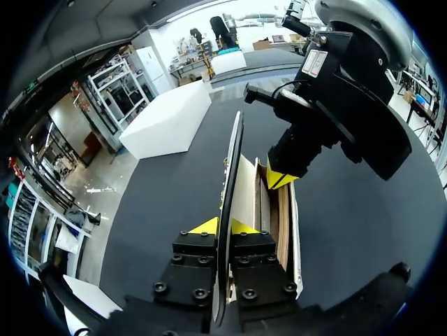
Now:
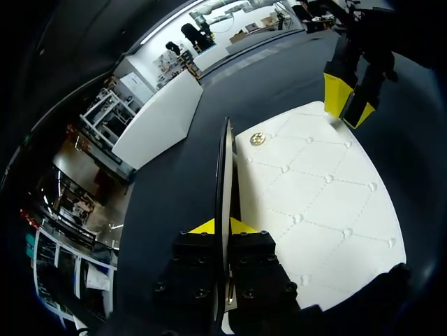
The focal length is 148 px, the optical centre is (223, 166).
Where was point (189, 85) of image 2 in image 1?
[200, 100]
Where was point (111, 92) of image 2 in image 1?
[124, 61]
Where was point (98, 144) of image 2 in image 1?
[97, 108]
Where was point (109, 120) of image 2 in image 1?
[114, 88]
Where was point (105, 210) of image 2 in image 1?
[86, 172]
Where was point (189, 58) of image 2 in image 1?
[208, 49]
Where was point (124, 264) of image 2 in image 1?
[115, 241]
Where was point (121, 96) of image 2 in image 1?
[132, 67]
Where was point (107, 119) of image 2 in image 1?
[113, 86]
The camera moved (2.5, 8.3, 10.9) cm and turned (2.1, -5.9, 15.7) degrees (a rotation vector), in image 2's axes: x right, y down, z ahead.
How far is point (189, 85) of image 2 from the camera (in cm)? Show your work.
Same point in image 1: (200, 100)
Lens distortion: too large to triangulate
Estimated depth ≈ 56.9 cm
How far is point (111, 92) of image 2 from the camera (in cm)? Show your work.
Same point in image 1: (124, 61)
Lens distortion: too large to triangulate
Estimated depth ≈ 293.7 cm
